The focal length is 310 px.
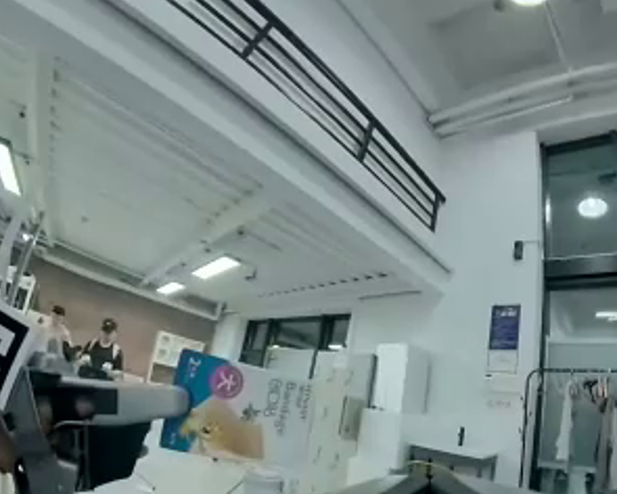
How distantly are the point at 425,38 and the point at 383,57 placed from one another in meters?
0.777

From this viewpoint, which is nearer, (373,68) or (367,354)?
(367,354)

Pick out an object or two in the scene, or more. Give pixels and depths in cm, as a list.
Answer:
- package [229, 405]: 24.4 cm

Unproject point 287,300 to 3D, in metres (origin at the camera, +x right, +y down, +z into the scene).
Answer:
(-0.356, 0.850, 5.329)

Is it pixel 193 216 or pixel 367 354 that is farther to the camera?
pixel 193 216

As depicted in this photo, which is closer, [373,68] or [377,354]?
[377,354]

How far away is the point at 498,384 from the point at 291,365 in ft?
10.895

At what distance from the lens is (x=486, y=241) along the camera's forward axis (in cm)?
296.3

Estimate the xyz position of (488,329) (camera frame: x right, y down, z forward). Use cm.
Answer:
(160.5, 72.2, 249.2)

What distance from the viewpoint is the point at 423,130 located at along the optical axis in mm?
3936

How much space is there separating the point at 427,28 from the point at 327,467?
211.54 inches

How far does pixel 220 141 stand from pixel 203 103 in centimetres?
23.5

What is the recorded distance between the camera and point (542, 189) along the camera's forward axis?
294.7 cm

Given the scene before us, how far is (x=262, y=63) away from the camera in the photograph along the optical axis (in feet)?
8.191

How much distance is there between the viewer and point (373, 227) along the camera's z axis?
2.599m

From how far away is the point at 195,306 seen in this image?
248.99 inches

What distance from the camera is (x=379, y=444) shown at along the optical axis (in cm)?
236.2

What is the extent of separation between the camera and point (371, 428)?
2.522 metres
